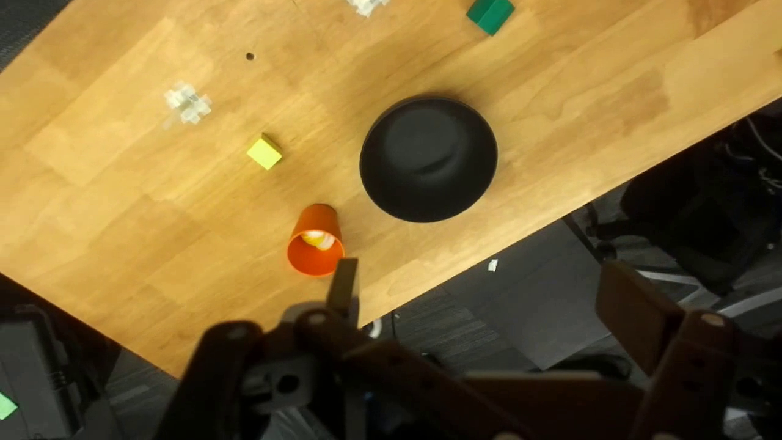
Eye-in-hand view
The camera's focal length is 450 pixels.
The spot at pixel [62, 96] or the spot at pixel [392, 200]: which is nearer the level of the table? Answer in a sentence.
The spot at pixel [62, 96] is lower.

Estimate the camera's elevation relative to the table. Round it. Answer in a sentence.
It's 0.55 m up.

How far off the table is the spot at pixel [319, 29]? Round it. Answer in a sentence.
It's 0.00 m up.

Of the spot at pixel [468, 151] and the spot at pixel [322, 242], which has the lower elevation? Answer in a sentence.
It's the spot at pixel [468, 151].

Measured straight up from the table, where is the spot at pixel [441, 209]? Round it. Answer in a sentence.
Its height is 0.05 m.

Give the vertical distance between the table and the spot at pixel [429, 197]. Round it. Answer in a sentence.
Its height is 0.03 m.

